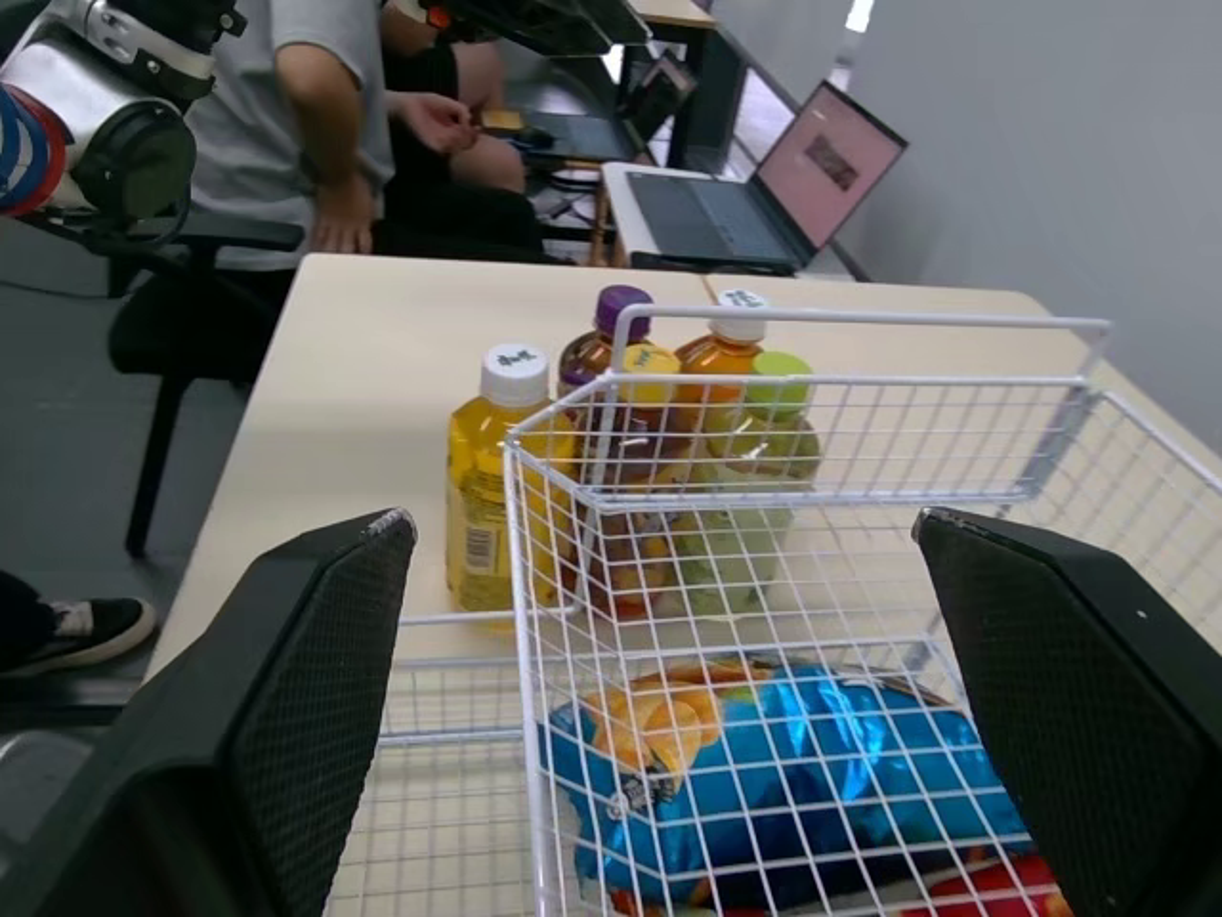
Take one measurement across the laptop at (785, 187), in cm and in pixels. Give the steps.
Physical size ≈ 35.7 cm
Opposite edges: (660, 248), (896, 135)
Apparent size = √((896 − 660)² + (248 − 135)²) = 262 px
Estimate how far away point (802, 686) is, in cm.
28.0
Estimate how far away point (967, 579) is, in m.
0.092
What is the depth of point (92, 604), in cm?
116.0
